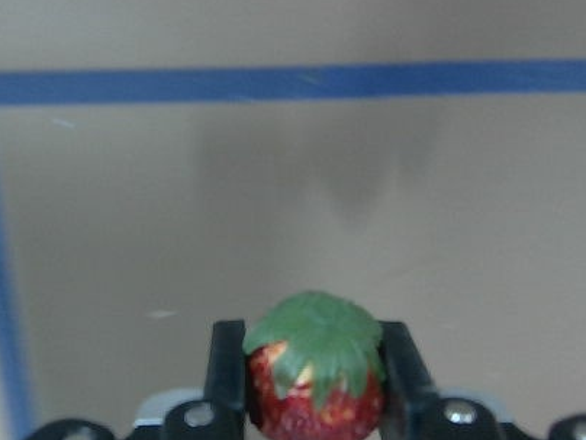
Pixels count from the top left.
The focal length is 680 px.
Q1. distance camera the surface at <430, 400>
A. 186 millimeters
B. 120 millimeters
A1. B. 120 millimeters

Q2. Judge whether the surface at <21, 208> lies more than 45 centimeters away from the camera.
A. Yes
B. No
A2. B. No

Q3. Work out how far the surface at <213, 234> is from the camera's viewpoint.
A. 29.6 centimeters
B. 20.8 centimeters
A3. B. 20.8 centimeters

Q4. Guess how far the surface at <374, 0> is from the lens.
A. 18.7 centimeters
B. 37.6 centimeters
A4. A. 18.7 centimeters

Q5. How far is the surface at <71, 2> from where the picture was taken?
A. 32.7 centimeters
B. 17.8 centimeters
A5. B. 17.8 centimeters

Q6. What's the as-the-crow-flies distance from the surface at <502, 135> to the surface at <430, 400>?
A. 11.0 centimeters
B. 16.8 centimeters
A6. A. 11.0 centimeters

